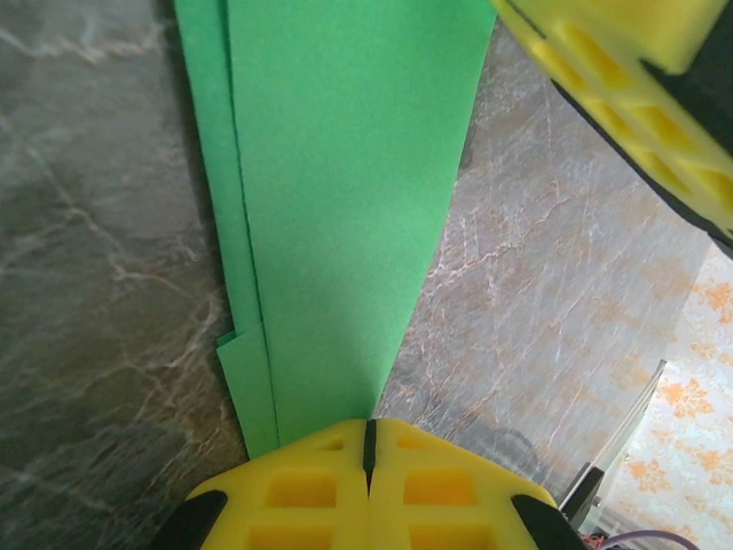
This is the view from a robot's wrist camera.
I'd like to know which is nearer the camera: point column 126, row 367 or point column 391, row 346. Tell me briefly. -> Point column 126, row 367 is closest.
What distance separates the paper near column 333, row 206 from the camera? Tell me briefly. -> It's 6.2 centimeters away.
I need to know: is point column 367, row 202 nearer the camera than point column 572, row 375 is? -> yes
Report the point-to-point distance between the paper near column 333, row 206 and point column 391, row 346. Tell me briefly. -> Roughly 3.4 centimeters.
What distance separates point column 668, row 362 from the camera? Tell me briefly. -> Around 55.9 centimeters.
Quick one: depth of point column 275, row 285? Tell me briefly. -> I'd say 6.1 centimeters.
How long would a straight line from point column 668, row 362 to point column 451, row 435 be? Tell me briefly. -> Approximately 55.9 centimeters.
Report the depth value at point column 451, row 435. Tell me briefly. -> It's about 13.3 centimeters away.
